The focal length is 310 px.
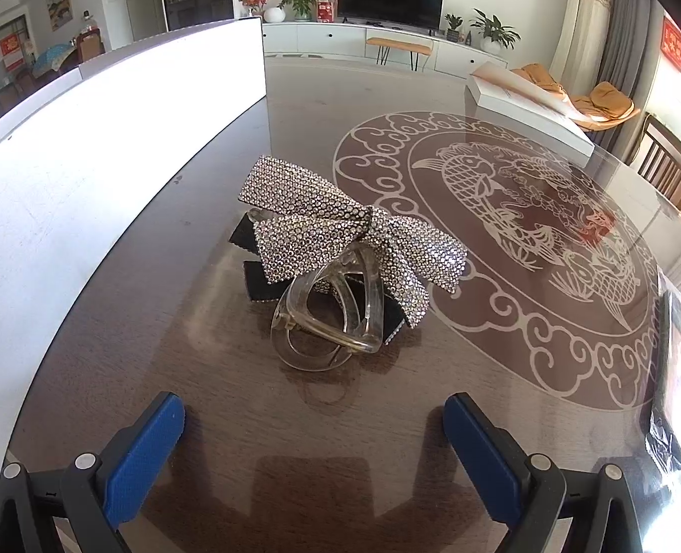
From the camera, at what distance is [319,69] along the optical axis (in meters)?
0.405

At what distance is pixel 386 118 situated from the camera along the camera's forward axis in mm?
284

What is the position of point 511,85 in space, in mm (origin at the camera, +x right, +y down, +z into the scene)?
(293, -326, 390)

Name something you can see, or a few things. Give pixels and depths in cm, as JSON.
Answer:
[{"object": "bow clip", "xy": [349, 240], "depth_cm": 11.0}, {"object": "table", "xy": [228, 400], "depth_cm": 11.0}]

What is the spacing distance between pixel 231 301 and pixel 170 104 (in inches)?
6.13

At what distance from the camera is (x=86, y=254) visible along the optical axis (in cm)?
13.4

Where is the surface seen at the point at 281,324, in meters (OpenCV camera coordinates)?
(-0.026, 0.021, 0.133)

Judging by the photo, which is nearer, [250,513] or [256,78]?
[250,513]

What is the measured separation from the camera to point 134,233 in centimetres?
16.5

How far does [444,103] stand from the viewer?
13.56 inches

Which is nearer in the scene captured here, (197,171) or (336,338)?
(336,338)

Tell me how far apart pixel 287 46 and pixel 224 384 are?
310.1 cm

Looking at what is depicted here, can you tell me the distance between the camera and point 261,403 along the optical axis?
0.111 m

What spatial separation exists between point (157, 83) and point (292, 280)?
6.56 inches

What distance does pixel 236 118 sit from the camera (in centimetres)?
27.1

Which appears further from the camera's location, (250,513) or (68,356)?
(68,356)

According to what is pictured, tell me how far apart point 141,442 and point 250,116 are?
29.9 cm

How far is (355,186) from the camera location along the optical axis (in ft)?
0.661
